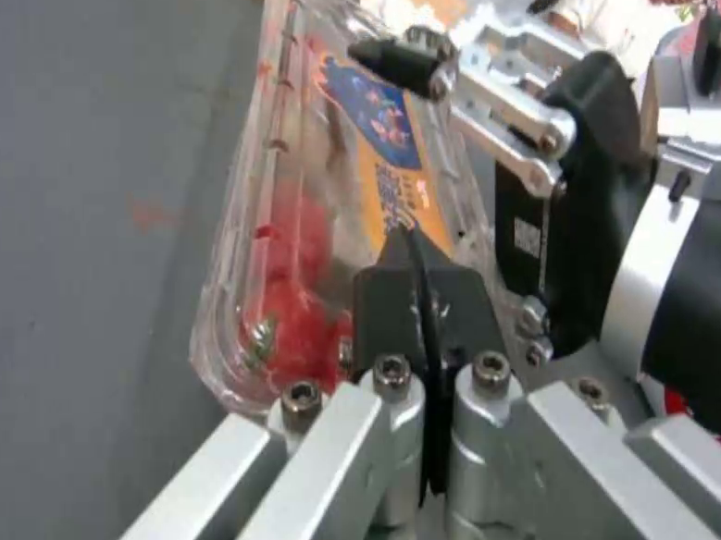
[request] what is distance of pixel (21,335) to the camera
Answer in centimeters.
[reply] 11.7 cm.
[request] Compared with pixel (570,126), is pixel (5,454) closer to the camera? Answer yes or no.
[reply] Yes.
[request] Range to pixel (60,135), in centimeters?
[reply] 15.2 cm.
